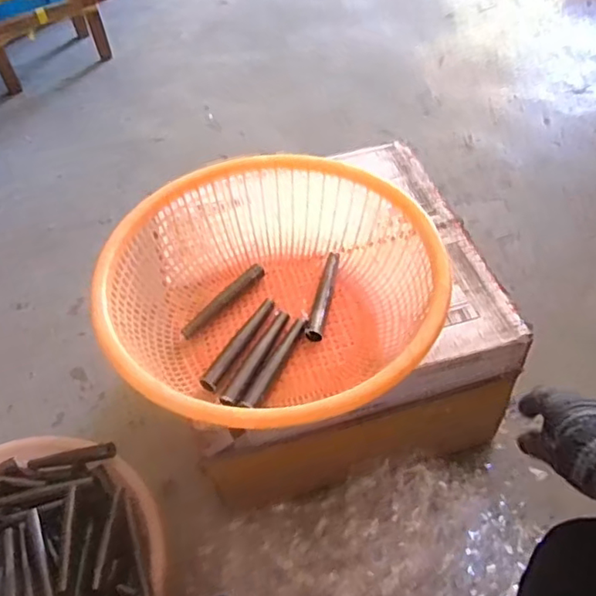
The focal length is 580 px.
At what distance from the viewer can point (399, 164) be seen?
973 millimetres

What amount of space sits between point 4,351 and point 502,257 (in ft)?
3.35

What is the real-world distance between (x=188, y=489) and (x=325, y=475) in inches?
8.66

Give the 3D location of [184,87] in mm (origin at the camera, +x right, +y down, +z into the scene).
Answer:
(-318, -591, 1642)

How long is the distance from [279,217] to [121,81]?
3.571 feet

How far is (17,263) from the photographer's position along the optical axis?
1268 millimetres

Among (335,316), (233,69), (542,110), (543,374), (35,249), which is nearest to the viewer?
(335,316)

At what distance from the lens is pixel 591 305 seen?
115.2 cm

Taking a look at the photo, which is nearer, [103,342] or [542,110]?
[103,342]

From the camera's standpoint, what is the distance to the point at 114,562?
0.74m

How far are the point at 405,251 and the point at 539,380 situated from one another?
1.823ft

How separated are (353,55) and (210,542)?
1.48 meters

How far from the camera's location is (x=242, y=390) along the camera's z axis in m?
0.70

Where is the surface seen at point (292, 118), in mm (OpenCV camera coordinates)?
(-15, -458, 1493)

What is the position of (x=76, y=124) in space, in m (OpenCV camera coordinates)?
(-0.593, -0.464, 1.566)

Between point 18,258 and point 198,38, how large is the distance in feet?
3.16

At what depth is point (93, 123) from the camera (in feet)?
5.11

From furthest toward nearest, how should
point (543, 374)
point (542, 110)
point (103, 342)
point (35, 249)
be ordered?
point (542, 110)
point (35, 249)
point (543, 374)
point (103, 342)

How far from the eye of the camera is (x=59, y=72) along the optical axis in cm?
174.0

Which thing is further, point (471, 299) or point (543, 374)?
point (543, 374)

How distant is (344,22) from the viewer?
187.8cm

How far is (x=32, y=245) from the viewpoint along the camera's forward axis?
1.30 m

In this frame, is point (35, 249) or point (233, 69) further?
point (233, 69)
